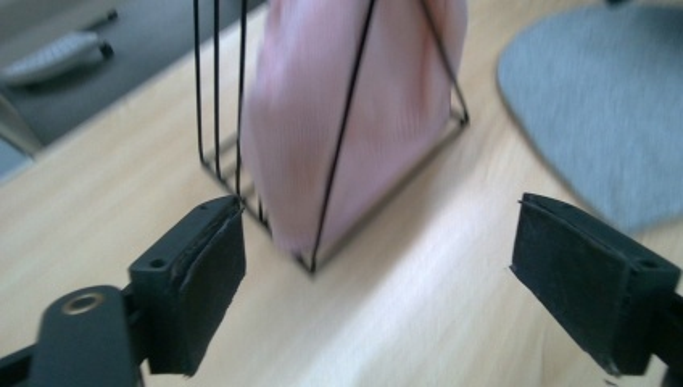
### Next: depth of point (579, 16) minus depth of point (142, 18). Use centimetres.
-132.7

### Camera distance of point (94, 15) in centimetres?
108.8

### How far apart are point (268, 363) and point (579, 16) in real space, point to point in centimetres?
44.0

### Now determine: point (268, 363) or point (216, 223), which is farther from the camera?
point (268, 363)

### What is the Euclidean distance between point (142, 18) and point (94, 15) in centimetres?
69.8

